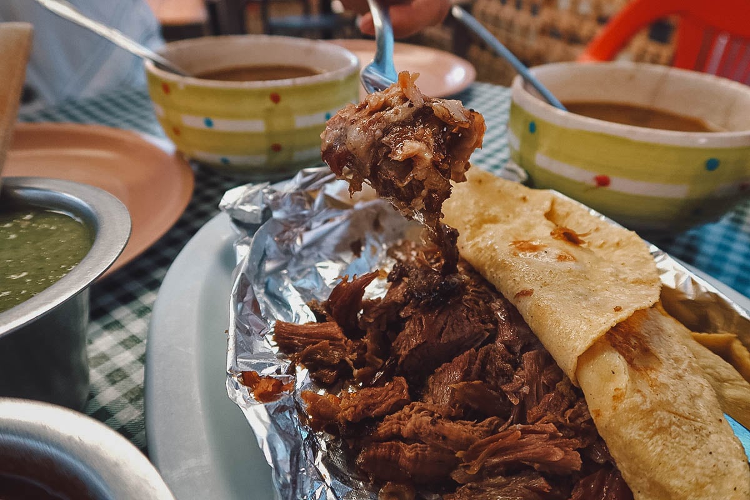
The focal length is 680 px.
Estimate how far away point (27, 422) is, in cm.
20.1
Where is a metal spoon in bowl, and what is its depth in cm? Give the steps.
Location: (503, 53)
Edges: (452, 7), (563, 109)
Span in the image = √((563 − 452)² + (109 − 7)²) = 151 px
True span ≈ 9.0 cm
Depth = focal length × true span ÷ span in the image = 680 × 9.0 ÷ 151 = 40.5 cm
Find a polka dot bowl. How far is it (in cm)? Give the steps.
Location: (252, 105)
Edges: (154, 107), (357, 97)
Span in the image = √((357 − 154)² + (107 − 97)²) = 203 px
True span ≈ 11.5 cm
Depth = focal length × true span ÷ span in the image = 680 × 11.5 ÷ 203 = 38.5 cm
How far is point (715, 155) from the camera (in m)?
0.316
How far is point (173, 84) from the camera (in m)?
0.370
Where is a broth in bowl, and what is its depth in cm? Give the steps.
Location: (637, 115)
Edges: (562, 104), (720, 129)
Span in the image = √((720 − 562)² + (129 − 104)²) = 160 px
True span ≈ 9.0 cm
Depth = focal length × true span ÷ span in the image = 680 × 9.0 ÷ 160 = 38.2 cm
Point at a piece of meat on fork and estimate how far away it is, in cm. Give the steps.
Location: (405, 152)
Edges: (350, 104), (457, 251)
Span in the image = √((457 − 350)² + (251 − 104)²) = 182 px
True span ≈ 7.1 cm
Depth = focal length × true span ÷ span in the image = 680 × 7.1 ÷ 182 = 26.5 cm
